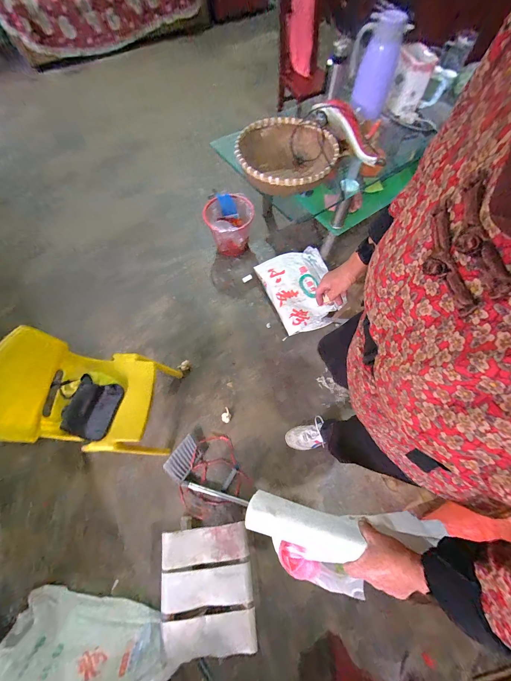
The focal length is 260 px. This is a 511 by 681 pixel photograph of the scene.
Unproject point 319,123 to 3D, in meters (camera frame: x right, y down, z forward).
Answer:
(0.256, -0.865, 1.051)

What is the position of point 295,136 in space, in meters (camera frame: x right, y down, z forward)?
(0.154, -0.792, 1.021)

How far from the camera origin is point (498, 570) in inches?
9.28

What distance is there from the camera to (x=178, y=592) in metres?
0.698

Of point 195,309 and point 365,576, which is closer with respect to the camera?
point 365,576

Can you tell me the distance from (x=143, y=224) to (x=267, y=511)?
1607mm

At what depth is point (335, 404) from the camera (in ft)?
3.700

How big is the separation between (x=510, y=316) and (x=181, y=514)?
1.094m

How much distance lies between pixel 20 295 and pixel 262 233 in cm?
159.5

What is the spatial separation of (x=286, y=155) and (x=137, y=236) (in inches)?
37.02

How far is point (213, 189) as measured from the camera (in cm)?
175.9

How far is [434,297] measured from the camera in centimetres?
19.7

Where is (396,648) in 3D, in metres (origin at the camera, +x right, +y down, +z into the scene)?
(0.434, 0.950, 0.814)

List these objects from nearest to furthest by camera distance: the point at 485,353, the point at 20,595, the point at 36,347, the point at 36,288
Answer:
the point at 485,353, the point at 36,347, the point at 20,595, the point at 36,288

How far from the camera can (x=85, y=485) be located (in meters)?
1.020

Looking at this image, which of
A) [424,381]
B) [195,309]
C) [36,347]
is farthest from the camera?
[195,309]

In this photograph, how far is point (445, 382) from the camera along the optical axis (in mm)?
185

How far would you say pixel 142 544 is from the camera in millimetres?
910

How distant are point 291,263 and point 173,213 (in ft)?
2.834

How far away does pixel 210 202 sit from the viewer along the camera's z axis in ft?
4.281

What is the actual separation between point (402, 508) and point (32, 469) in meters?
1.451

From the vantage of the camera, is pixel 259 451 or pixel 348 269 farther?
pixel 259 451

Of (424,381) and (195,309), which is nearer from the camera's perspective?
(424,381)
